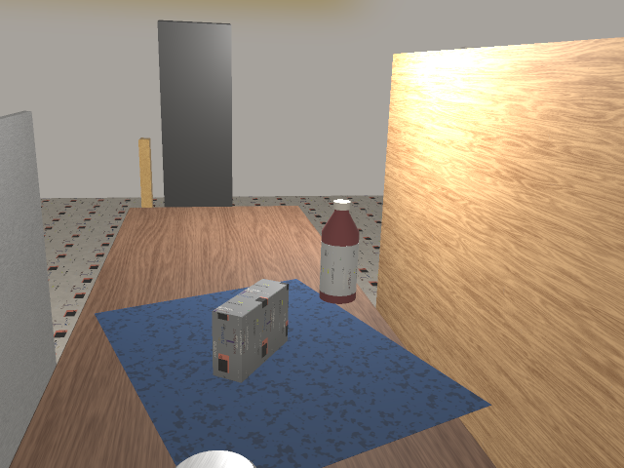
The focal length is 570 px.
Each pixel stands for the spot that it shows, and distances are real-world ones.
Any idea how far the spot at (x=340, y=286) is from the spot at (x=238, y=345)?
Around 31.5 cm.

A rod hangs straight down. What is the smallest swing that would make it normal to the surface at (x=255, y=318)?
Around 90°.

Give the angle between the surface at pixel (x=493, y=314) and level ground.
Around 90°.

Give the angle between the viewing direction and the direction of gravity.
Around 74°.

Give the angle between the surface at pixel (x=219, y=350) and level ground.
Around 90°.

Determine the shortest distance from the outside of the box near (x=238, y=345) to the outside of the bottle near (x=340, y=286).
Around 17.1 cm.

